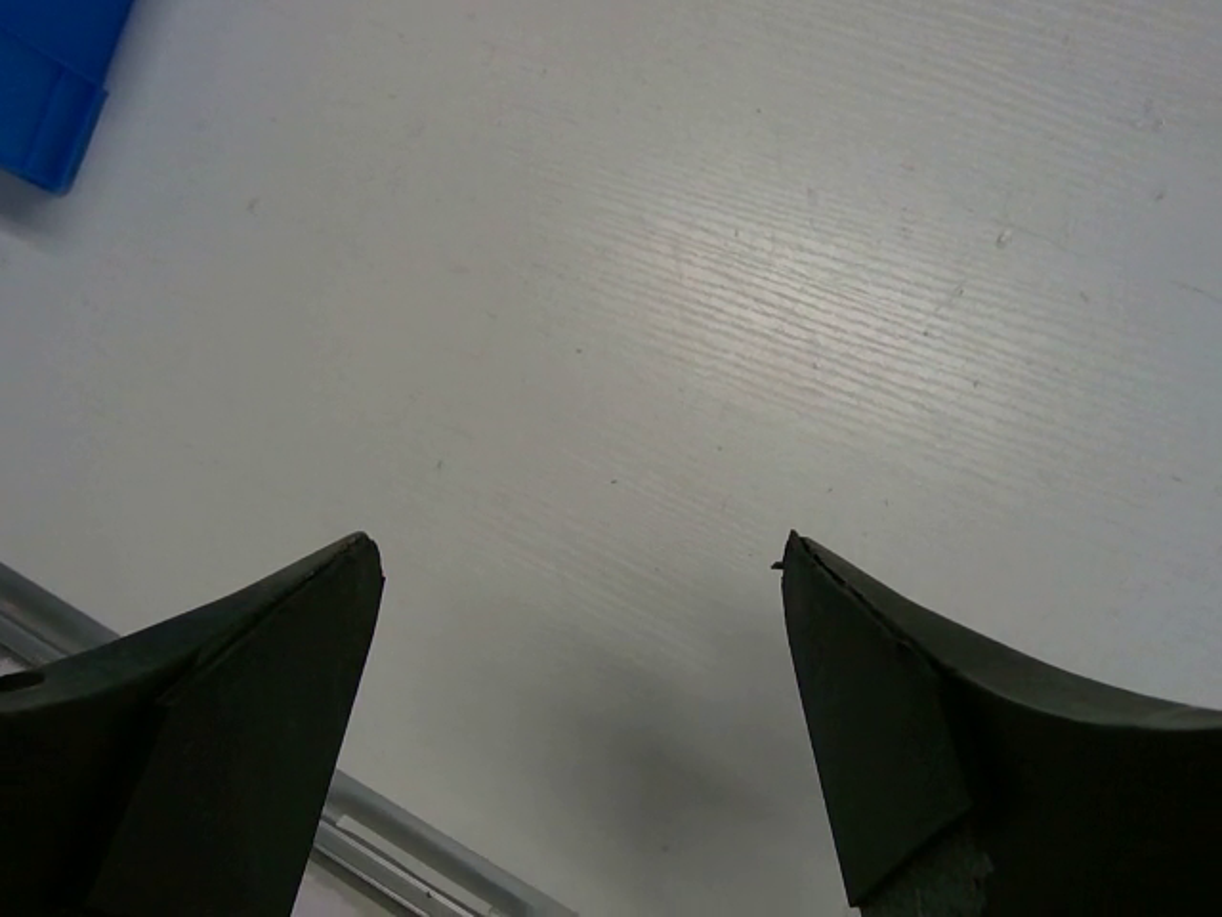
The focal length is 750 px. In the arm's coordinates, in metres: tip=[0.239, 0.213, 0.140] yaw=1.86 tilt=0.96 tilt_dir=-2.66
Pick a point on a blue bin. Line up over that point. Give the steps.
Blue bin: at (58, 42)
Going straight down, the gripper lands at: (685, 533)
Offset right in the picture ≈ -0.264 m
Offset up in the picture ≈ 0.204 m
Picture right, in the arm's axes = (cos(yaw), sin(yaw)) = (cos(1.86), sin(1.86)) = (-0.285, 0.958)
Picture up, in the arm's axes = (-sin(yaw), cos(yaw)) = (-0.958, -0.285)
Move = offset right * picture right + offset up * picture up = -0.264 * (-0.285, 0.958) + 0.204 * (-0.958, -0.285) = (-0.120, -0.311) m
New position = tip + move = (0.239, 0.213) + (-0.120, -0.311) = (0.119, -0.098) m
Length of the move = sqrt((-0.120)^2 + (-0.311)^2) = 0.333 m
Lined up already (within 0.02 m)? 0.333 >= 0.02, so no
